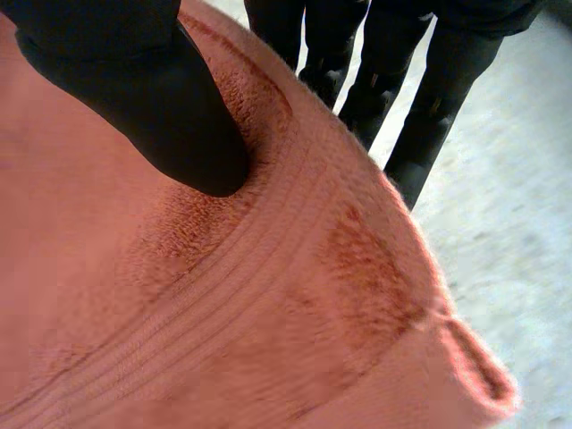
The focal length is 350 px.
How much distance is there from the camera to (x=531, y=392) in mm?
560

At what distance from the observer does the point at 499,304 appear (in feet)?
2.021

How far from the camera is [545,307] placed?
24.56 inches

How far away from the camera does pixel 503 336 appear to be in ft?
1.945

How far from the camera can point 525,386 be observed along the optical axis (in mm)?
563

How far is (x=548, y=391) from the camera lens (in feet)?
1.857

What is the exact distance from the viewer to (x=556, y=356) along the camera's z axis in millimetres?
592

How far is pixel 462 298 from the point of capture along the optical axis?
610 mm
